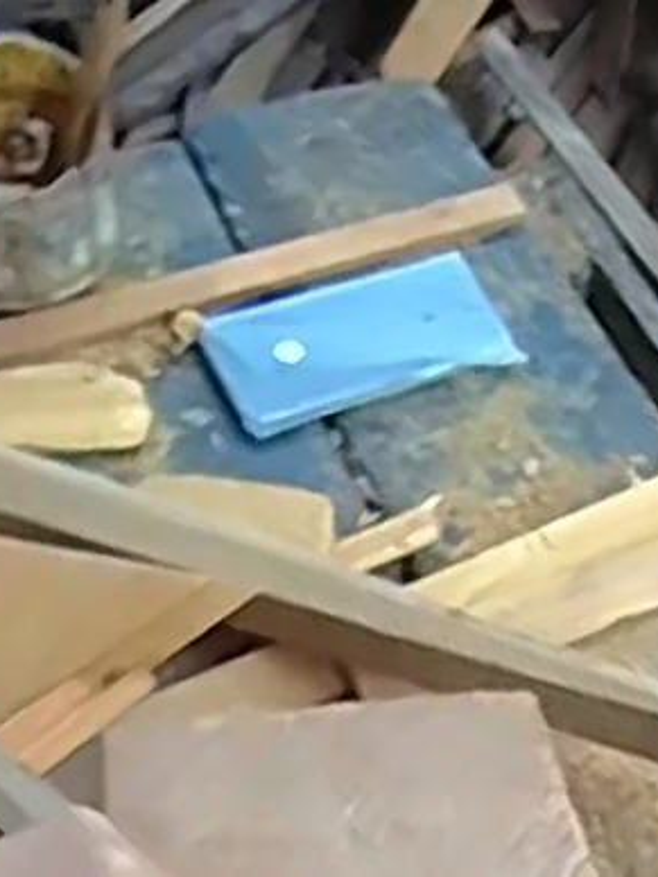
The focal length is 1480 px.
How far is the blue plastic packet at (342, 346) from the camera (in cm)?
87.2
